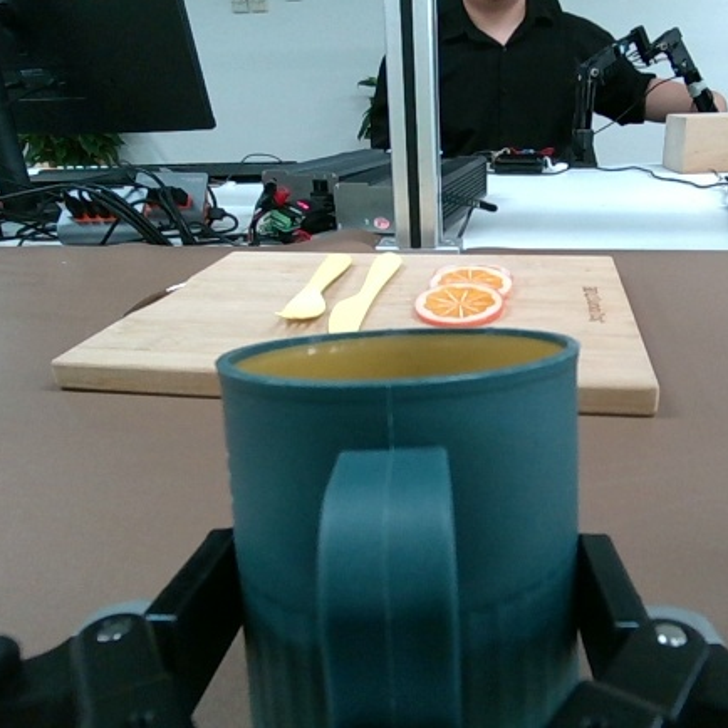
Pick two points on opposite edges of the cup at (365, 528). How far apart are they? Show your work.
Real size: about 6.6 cm
Endpoints: (234, 528), (577, 528)
Apparent size = 577 - 234 = 343 px
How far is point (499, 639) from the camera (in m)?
0.11
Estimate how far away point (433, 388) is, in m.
0.10
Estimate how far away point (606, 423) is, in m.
0.32
